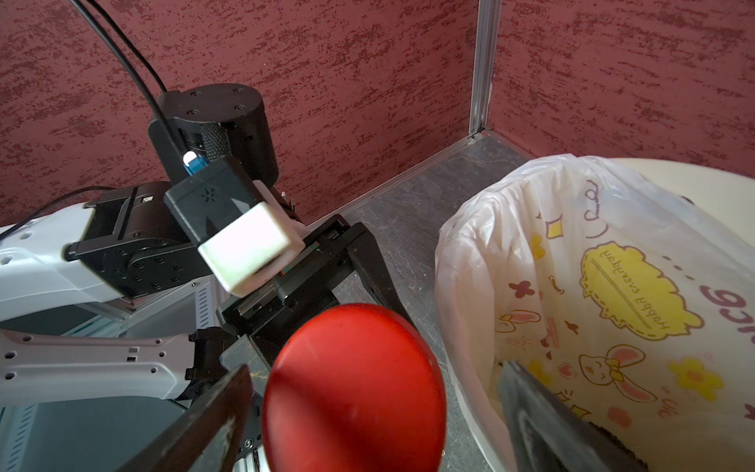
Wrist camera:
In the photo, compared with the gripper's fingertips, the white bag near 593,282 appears higher.
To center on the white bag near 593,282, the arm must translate right.
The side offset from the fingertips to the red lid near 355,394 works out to 0.7 centimeters to the left.
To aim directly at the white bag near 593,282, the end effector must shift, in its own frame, down.
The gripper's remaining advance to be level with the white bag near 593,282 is 15.8 centimeters.
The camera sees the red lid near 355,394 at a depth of 8.9 centimeters.
